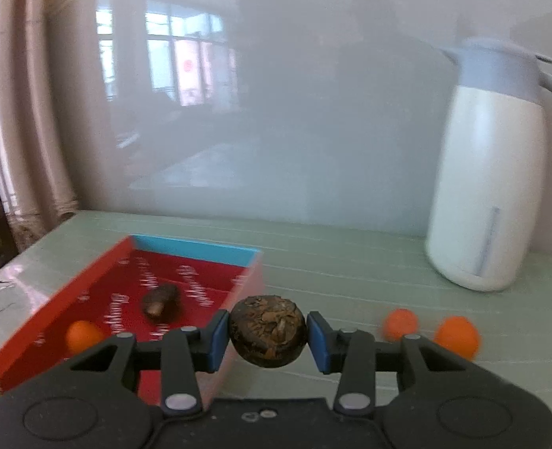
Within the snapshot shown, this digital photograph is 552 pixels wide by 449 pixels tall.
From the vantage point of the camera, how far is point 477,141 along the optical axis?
22.4cm

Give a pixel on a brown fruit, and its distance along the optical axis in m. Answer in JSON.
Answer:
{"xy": [161, 301], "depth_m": 0.249}

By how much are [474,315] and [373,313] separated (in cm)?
11.0

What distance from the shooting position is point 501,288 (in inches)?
10.05

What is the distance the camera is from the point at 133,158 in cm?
52.2

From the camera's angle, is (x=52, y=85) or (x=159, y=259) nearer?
(x=159, y=259)

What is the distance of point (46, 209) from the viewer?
556 millimetres

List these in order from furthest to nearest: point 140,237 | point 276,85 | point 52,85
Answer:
point 52,85
point 276,85
point 140,237

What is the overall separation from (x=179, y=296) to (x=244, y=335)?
170 mm

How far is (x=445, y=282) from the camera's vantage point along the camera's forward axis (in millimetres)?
290

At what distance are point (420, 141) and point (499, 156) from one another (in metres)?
0.142

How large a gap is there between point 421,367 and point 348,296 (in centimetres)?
22.9

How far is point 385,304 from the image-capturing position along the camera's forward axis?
0.889ft

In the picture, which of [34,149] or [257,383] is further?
[34,149]

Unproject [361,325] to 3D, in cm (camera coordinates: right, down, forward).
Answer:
(7.9, 9.1, 25.0)

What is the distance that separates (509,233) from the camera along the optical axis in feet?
0.744

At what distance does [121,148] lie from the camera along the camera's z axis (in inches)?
20.56

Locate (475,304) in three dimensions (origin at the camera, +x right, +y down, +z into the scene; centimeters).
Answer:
(21.2, 7.9, 25.0)
